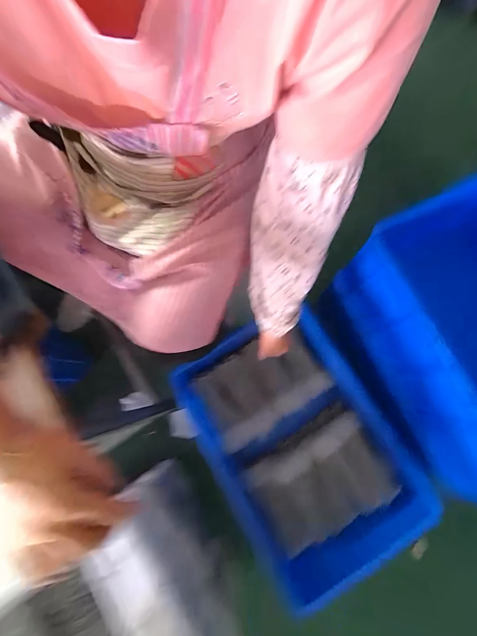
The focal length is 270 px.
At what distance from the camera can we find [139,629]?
0.40 metres

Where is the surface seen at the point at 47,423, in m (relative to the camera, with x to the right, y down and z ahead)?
(-0.181, 0.100, 0.257)

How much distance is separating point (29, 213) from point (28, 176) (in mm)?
66

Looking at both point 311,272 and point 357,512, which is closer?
point 311,272

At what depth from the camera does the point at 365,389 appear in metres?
0.69

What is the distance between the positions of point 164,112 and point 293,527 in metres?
0.90

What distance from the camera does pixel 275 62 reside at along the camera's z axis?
0.17m

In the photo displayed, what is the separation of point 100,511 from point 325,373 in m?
0.65

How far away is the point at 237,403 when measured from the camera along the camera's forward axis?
2.480 ft

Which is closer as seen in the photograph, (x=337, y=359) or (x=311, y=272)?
(x=311, y=272)

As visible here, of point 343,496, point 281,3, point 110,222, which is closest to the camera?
point 281,3

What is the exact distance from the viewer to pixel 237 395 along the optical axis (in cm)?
76.5

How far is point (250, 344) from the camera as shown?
81.6 cm

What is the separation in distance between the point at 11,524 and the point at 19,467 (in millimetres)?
460

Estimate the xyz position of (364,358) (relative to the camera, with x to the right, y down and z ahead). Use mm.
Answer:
(329, 106, 704)

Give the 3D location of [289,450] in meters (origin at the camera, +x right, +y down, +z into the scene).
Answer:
(0.156, 0.401, 0.821)

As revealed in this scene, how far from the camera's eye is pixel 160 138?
246 millimetres

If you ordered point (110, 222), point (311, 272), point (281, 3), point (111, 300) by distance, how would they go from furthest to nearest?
point (111, 300) > point (110, 222) > point (311, 272) > point (281, 3)

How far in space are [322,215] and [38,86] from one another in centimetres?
26.8

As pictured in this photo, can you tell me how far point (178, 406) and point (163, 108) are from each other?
65.5 cm

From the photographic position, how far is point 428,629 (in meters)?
0.83

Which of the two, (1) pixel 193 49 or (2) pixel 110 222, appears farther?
(2) pixel 110 222

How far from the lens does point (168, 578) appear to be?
0.50 m
